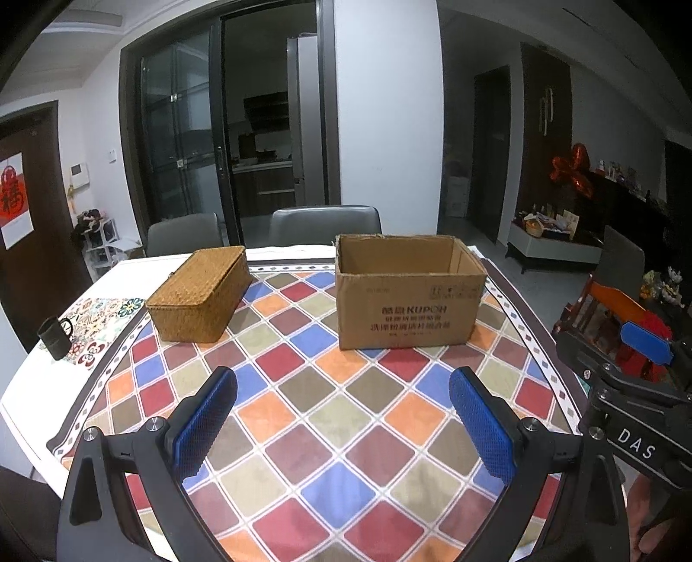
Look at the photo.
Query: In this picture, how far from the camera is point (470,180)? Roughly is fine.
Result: 308 centimeters from the camera.
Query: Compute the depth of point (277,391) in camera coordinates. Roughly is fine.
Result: Maybe 37 centimeters.
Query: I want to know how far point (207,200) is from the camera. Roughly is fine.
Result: Depth: 159 centimeters.
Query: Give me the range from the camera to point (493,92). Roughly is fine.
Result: That's 204 centimeters.
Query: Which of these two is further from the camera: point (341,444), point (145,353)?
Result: Point (145,353) is further away.
